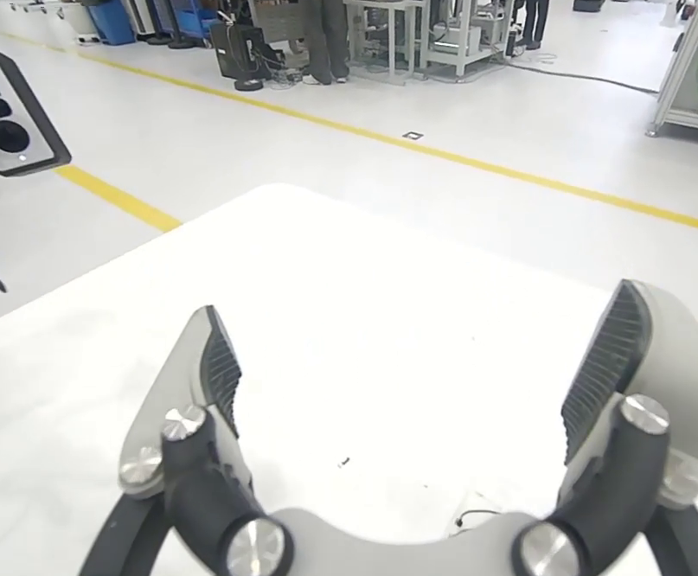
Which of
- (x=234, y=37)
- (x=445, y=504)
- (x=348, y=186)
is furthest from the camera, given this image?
(x=234, y=37)

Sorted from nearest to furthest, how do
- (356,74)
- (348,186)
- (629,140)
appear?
1. (348,186)
2. (629,140)
3. (356,74)

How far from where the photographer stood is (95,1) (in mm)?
4536

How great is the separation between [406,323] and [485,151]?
234.8 cm

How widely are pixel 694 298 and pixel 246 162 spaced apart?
2.451 meters

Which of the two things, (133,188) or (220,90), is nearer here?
(133,188)

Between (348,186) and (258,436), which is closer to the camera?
(258,436)

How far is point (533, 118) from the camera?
2.863 m

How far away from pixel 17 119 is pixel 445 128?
9.589 ft

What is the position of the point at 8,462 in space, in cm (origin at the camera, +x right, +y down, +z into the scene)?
(-30.5, 15.9, 40.9)

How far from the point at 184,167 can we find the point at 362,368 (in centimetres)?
238.3

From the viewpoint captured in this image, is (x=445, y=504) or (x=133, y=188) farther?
(x=133, y=188)

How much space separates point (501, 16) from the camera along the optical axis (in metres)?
3.721

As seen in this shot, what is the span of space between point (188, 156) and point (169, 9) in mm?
3174

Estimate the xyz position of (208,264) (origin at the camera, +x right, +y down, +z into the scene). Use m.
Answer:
(-0.207, -0.037, 0.625)

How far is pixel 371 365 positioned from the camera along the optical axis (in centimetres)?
45.3

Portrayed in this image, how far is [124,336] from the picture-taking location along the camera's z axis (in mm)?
522

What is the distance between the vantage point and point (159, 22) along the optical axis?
473.7 centimetres

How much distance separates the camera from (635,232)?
1.706 meters

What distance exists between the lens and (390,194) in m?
2.125

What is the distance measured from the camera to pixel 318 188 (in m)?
2.220

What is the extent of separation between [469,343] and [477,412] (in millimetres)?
94

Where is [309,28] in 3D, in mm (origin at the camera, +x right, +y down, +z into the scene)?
(-306, -2204, 3313)
